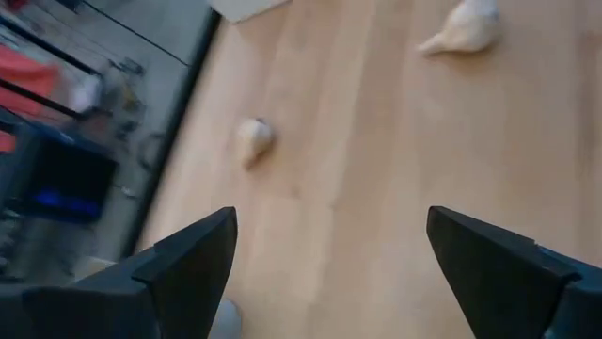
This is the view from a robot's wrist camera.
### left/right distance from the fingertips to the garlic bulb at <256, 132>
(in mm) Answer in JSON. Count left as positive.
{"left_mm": 66}

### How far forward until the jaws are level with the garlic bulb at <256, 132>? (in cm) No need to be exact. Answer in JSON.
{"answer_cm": 25}

